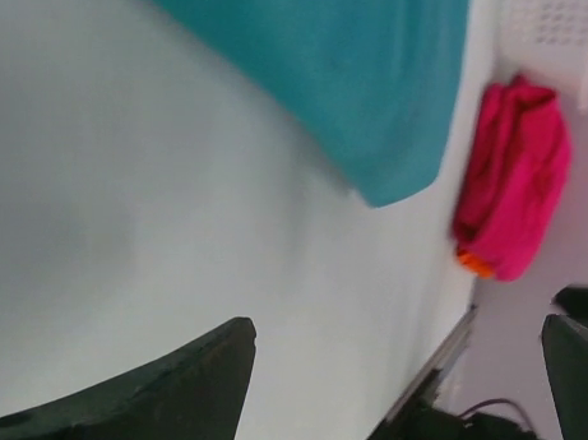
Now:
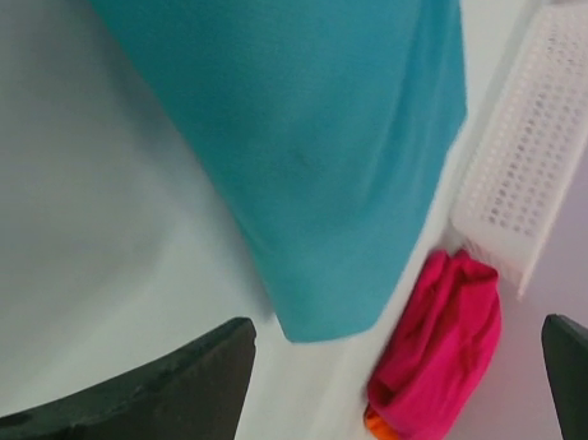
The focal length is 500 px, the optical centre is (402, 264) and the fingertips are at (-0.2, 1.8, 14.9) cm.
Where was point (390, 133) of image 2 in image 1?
[406, 12]
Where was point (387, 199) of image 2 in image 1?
[418, 72]
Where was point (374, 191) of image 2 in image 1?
[406, 66]
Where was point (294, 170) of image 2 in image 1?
[334, 76]
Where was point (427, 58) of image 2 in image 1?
out of view
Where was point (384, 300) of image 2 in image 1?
[439, 157]
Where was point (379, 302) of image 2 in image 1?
[435, 160]
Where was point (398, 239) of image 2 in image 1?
[439, 100]
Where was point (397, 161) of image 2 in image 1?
[419, 35]
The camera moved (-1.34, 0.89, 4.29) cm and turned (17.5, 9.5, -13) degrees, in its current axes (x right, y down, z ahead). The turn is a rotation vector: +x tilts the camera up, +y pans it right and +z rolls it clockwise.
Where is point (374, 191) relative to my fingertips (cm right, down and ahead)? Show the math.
In image 1: (406, 66)
Lens distortion: small
Without the rotation = (406, 66) rotated by (-17.5, -9.5, 13) degrees = (350, 223)
Parallax in y = 223 − 191 = 32 px
Pixels from centre = 223 − 264 = -41 px
Depth = (focal length × move down − pixels from centre × move ahead) / parallax = (500 × 0.89 − (-41) × 4.29) / 32 = (445 − (-175.89)) / 32 = 620.89 / 32 = 19.4 cm
Right of the camera = (x − centre x) × depth / focal length = (374 − 402) × 19.4 / 500 = -1.1 cm
Down from the camera = (y − centre y) × depth / focal length = (191 − 264) × 19.4 / 500 = -2.8 cm
Offset = (right, down, depth) − fingertips = (-1.1, -2.8, 19.4) − (-0.2, 1.8, 14.9) = (-0.9, -4.6, 4.5) cm
Between the fingers? no
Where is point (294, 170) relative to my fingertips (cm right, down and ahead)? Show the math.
In image 1: (334, 76)
Lens distortion: small
Without the rotation = (334, 76) rotated by (-17.5, -9.5, 13) degrees = (281, 214)
Parallax in y = 214 − 170 = 44 px
Pixels from centre = 214 − 264 = -50 px
Depth = (focal length × move down − pixels from centre × move ahead) / parallax = (500 × 0.89 − (-50) × 4.29) / 44 = (445 − (-214.5)) / 44 = 659.5 / 44 = 15.0 cm
Right of the camera = (x − centre x) × depth / focal length = (294 − 402) × 15.0 / 500 = -3.2 cm
Down from the camera = (y − centre y) × depth / focal length = (170 − 264) × 15.0 / 500 = -2.8 cm
Offset = (right, down, depth) − fingertips = (-3.2, -2.8, 15.0) − (-0.2, 1.8, 14.9) = (-3.0, -4.6, 0.1) cm
Between the fingers? no
